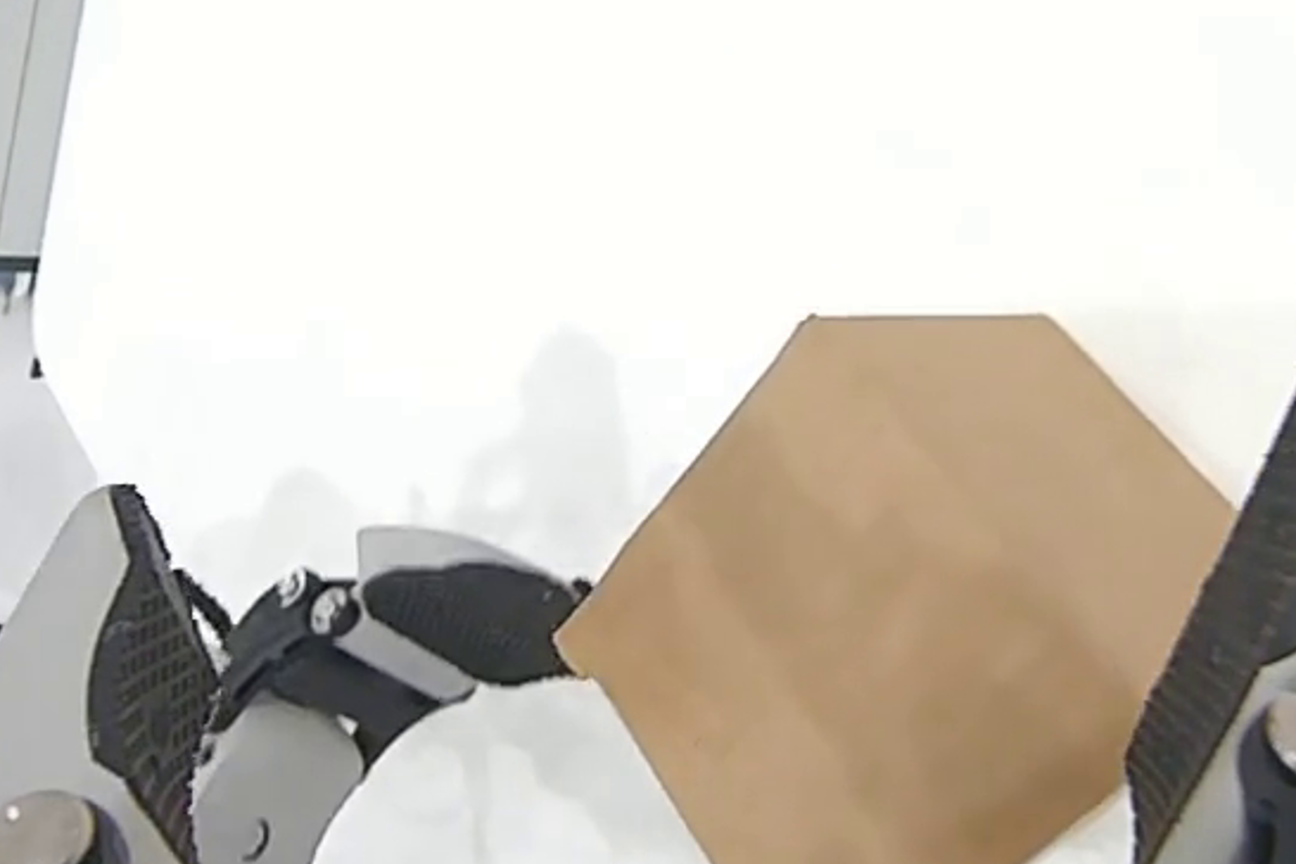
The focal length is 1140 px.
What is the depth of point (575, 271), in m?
0.33
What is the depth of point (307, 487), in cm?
44.4
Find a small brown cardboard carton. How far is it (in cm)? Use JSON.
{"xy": [888, 632], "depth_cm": 16.7}
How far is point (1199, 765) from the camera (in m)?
0.08
